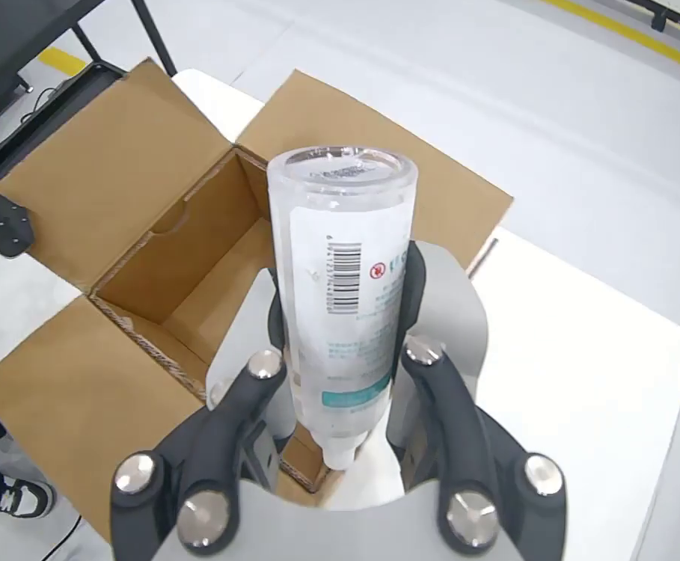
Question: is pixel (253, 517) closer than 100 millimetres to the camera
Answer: yes

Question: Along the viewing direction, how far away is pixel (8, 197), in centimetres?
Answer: 33.3

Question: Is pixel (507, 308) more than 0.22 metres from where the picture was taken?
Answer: yes

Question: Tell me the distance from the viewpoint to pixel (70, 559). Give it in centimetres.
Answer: 66.8

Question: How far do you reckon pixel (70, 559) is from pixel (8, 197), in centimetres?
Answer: 69.7

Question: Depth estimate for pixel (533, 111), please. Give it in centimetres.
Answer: 142.3

